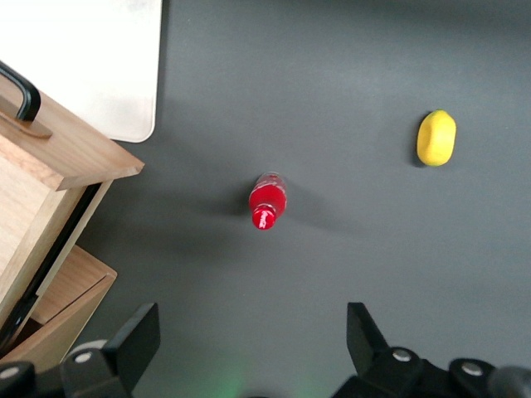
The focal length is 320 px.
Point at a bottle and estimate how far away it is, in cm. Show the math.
Position in the image: (268, 201)
Opposite edges: (249, 201), (286, 201)
Apparent size = 286 - 249 = 37 px
True size ≈ 5.1 cm
Distance = focal length * true size / apparent size = 320 * 5.1 / 37 = 44.1 cm
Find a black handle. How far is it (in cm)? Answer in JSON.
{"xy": [30, 105], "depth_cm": 28.2}
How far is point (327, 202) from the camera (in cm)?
56.0
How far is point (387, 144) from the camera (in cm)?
53.0
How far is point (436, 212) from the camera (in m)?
0.554
